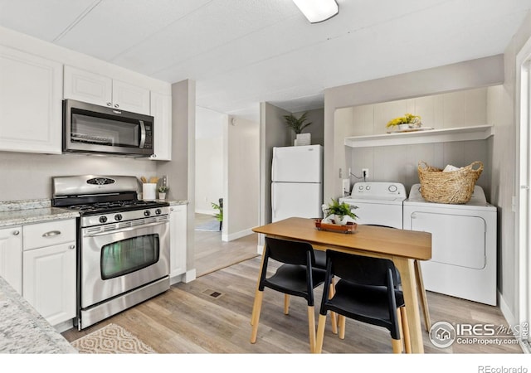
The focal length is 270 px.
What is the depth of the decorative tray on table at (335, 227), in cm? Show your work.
Edges: (314, 224), (356, 228)
Real span ≈ 32.2 cm
Apparent span = √((356 − 314)² + (228 − 224)²) = 42 px
Distance from the camera = focal length × real span ÷ apparent span = 270 × 32.2 ÷ 42 = 207.0 cm
